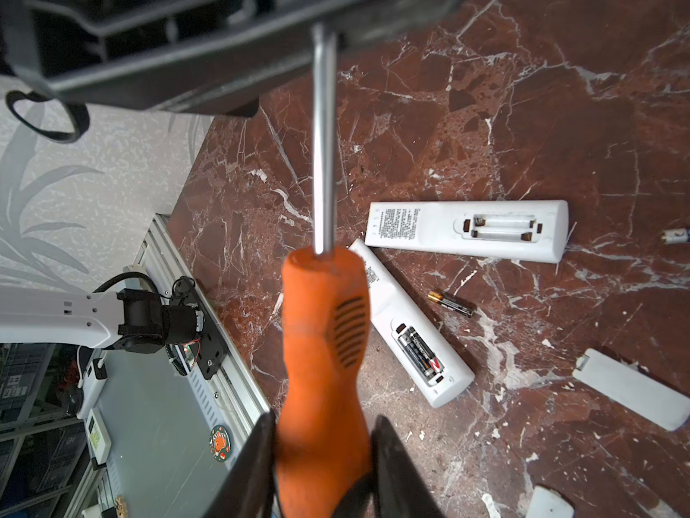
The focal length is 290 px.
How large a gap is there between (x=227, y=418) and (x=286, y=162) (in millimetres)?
393

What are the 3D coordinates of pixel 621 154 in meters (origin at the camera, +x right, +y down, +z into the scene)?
(0.222, -0.079, 0.257)

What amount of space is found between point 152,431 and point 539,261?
706mm

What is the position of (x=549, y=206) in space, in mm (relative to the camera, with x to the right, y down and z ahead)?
(168, -41, 258)

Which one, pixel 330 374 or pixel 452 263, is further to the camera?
pixel 452 263

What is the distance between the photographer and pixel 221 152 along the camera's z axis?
1.841 ft

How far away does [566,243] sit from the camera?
0.859 ft

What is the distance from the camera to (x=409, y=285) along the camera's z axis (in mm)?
333

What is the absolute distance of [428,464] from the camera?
29.8cm

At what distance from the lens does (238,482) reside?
6.4 centimetres

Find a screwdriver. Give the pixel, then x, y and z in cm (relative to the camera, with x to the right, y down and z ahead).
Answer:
(320, 323), at (-0.6, 1.3, 6.3)

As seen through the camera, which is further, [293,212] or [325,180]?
[293,212]

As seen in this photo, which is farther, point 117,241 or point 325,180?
point 117,241

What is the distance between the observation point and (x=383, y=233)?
1.109 ft

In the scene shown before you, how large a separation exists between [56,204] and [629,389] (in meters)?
0.869

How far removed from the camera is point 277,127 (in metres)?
0.484

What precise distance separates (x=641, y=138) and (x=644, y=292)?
11.4cm

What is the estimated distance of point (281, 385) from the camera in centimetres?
40.6
